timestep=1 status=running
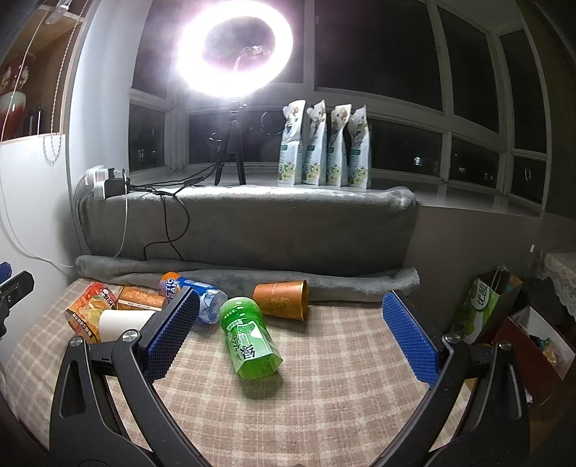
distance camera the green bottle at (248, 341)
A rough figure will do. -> 24 cm
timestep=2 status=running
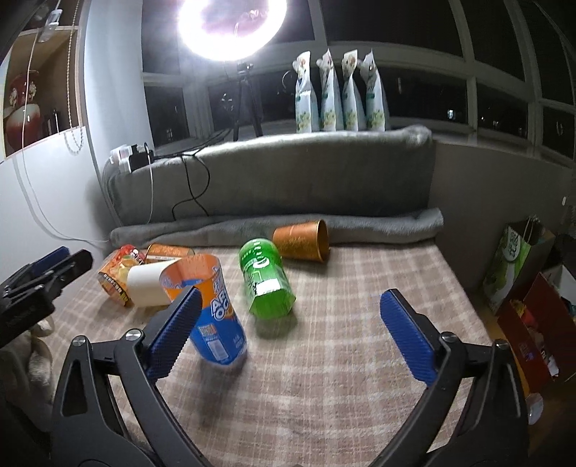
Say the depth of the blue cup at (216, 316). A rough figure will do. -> 18 cm
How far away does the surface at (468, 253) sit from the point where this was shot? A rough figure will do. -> 43 cm
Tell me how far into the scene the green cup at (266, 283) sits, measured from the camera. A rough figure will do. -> 26 cm
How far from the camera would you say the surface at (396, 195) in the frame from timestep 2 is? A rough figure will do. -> 40 cm
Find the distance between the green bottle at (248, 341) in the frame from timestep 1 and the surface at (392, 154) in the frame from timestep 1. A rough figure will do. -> 120 cm
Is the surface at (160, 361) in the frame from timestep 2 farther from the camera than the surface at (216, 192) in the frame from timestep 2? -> nope
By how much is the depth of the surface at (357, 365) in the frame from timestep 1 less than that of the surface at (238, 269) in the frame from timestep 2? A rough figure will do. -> 13 cm
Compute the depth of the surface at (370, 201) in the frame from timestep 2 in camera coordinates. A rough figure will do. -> 41 cm
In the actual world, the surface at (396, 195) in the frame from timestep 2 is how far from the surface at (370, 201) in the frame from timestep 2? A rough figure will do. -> 5 cm
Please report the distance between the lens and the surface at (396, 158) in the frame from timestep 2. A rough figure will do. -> 36 cm
